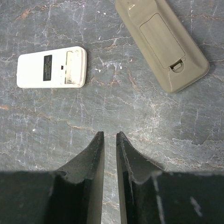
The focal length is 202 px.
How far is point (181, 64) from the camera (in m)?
0.192
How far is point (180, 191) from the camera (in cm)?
3.2
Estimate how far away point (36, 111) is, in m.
0.324
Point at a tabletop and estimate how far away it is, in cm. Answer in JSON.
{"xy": [9, 131], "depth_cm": 36.0}
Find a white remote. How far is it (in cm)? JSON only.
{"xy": [51, 68], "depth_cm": 28.4}
